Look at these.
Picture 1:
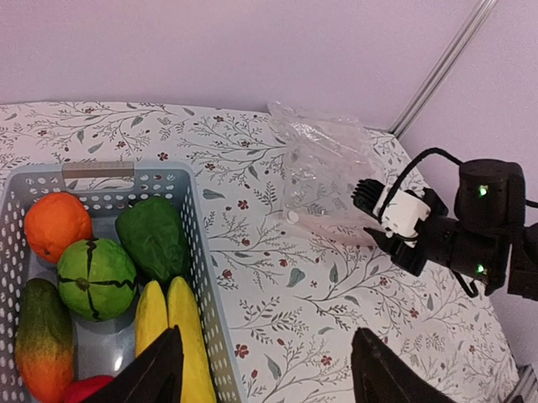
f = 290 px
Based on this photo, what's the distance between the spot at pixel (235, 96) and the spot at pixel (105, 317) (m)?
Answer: 0.46 meters
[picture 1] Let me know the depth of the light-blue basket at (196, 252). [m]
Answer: 0.27 meters
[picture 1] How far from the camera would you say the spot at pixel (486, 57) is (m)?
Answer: 0.49 meters
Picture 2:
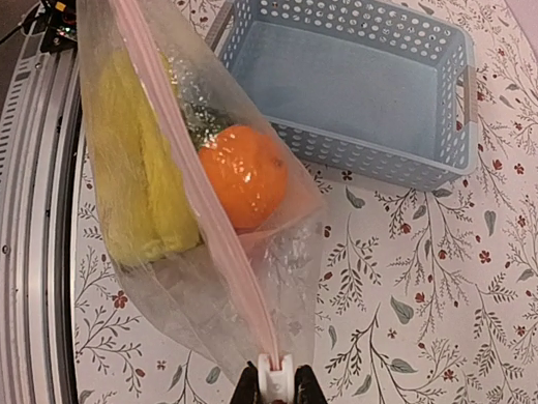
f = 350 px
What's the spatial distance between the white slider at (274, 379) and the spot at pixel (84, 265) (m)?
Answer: 0.34 meters
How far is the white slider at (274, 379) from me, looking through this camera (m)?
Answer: 0.08 meters
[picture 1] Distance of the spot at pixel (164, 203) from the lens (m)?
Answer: 0.28 meters
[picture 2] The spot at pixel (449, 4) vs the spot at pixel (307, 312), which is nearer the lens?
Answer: the spot at pixel (307, 312)
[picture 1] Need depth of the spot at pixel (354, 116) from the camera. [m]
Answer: 0.69 meters
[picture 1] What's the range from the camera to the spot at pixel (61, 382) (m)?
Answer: 0.16 meters
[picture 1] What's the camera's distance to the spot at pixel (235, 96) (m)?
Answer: 0.54 meters
